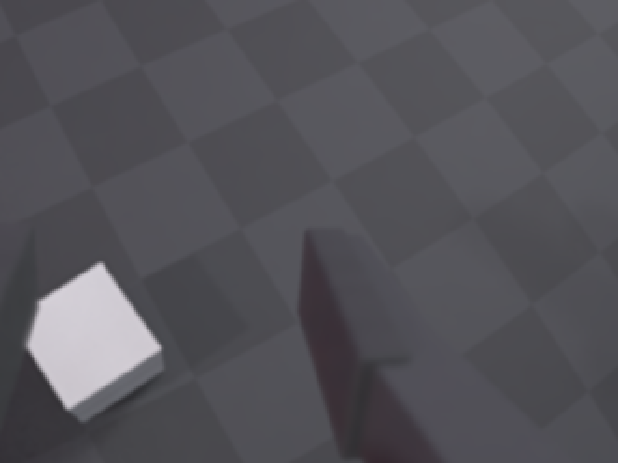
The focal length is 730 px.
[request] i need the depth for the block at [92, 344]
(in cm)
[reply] 20.5 cm
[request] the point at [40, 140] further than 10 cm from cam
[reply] yes
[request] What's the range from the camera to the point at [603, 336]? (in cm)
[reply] 26.7 cm
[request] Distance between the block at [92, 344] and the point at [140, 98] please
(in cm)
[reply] 11.1 cm
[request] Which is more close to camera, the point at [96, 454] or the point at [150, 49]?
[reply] the point at [96, 454]
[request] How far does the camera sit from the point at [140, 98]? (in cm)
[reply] 27.5 cm
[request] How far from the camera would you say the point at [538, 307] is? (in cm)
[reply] 26.8 cm
